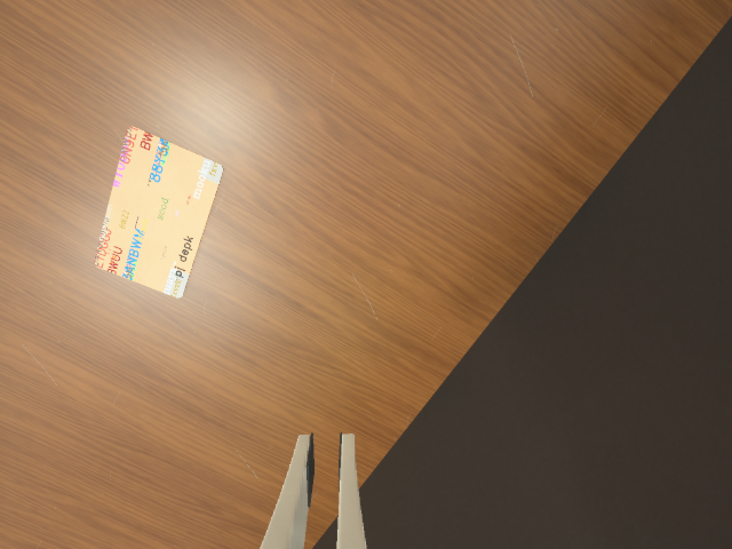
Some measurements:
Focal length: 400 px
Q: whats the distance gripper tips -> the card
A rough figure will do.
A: Roughly 17cm.
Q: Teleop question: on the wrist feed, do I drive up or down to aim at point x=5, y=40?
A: Up.
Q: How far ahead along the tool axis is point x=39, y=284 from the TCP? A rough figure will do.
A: Roughly 11cm.
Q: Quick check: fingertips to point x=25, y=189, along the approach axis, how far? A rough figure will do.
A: Roughly 11cm.
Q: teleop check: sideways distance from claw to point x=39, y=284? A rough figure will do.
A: 18cm left.
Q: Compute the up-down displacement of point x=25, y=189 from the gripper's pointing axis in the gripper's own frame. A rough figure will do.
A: 9cm up.
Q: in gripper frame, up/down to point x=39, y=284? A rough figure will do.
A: 4cm up.
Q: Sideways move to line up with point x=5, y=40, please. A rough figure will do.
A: 17cm left.
